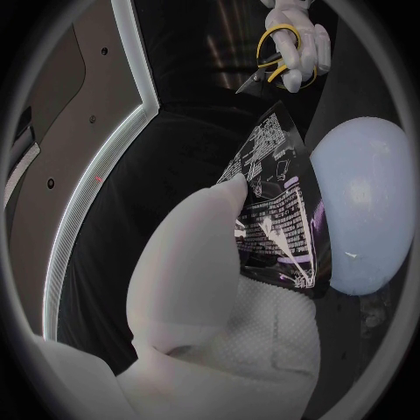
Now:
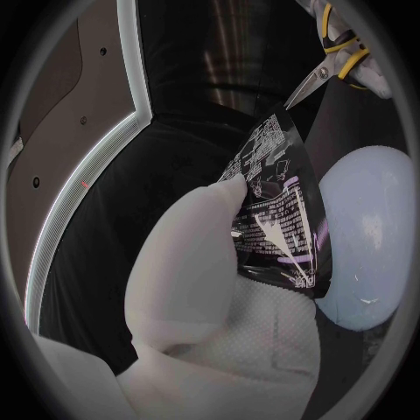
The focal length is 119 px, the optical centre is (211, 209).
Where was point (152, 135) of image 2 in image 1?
[161, 124]
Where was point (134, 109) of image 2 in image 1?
[141, 102]
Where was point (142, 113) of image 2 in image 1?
[149, 104]
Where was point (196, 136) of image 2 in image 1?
[205, 122]
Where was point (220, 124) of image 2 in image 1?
[229, 108]
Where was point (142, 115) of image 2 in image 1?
[149, 106]
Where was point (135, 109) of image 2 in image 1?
[142, 102]
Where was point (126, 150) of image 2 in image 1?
[136, 141]
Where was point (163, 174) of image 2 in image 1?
[174, 161]
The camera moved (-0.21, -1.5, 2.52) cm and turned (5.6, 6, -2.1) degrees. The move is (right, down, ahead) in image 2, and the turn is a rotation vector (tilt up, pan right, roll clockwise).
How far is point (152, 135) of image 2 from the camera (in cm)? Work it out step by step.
Same point in image 1: (161, 124)
Lens distortion: too large to triangulate
Depth ≈ 118.2 cm
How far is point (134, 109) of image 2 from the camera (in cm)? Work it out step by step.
Same point in image 1: (141, 102)
Lens distortion: too large to triangulate
Depth ≈ 100.1 cm
